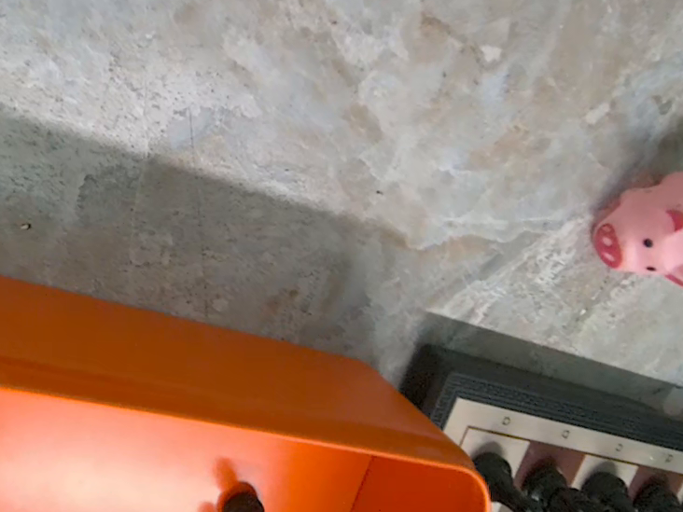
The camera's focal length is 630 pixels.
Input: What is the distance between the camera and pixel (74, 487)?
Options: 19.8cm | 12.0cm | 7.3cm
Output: 19.8cm
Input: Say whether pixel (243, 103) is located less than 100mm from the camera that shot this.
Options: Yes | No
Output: No
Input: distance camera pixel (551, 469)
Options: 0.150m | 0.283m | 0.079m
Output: 0.283m
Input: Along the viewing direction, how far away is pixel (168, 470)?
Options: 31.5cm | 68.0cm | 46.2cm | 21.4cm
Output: 21.4cm
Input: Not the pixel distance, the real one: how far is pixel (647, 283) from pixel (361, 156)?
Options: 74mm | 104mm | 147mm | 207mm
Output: 147mm
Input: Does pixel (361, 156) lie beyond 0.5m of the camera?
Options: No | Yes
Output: No
